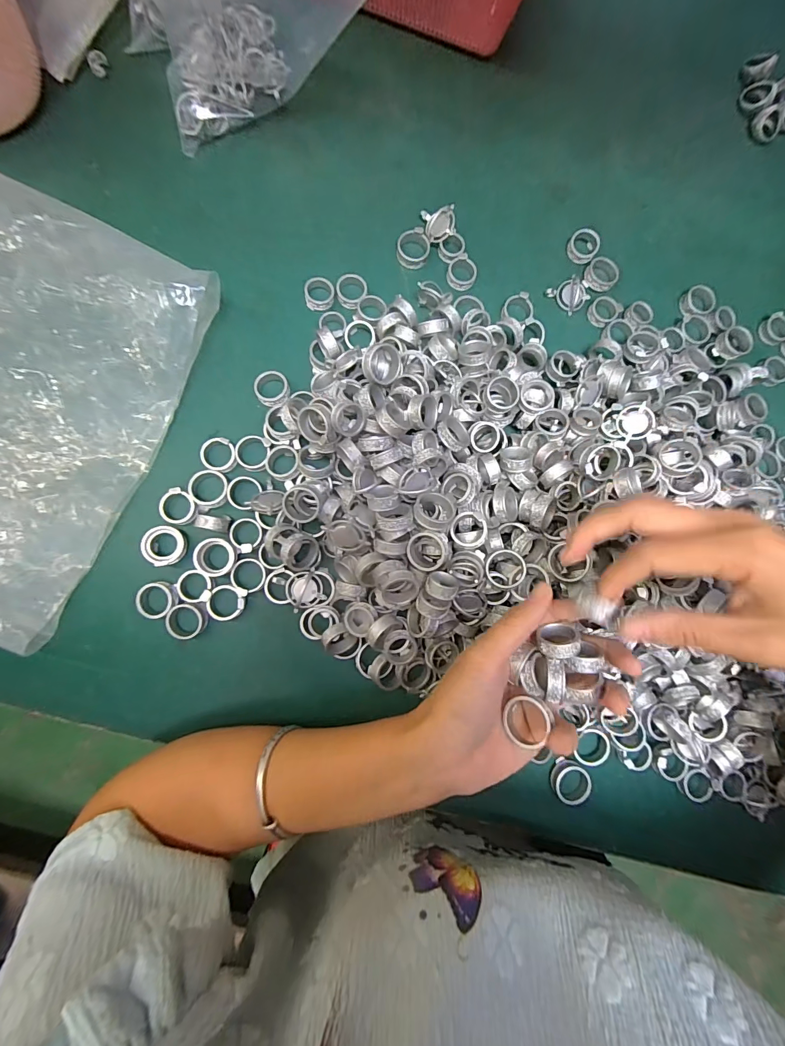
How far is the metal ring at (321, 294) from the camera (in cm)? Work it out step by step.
Edges: (320, 277), (320, 313)
Actual size ≈ 2.9 cm
Size in pixels = 313 - 277 = 36 px
Focal length ≈ 390 px
Depth = focal length · actual size / size in pixels = 390 · 2.9 / 36 = 31.4 cm
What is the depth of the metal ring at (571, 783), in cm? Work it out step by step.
Edges: (571, 759), (571, 807)
Actual size ≈ 3.7 cm
Size in pixels = 807 - 759 = 48 px
Depth = focal length · actual size / size in pixels = 390 · 3.7 / 48 = 30.1 cm
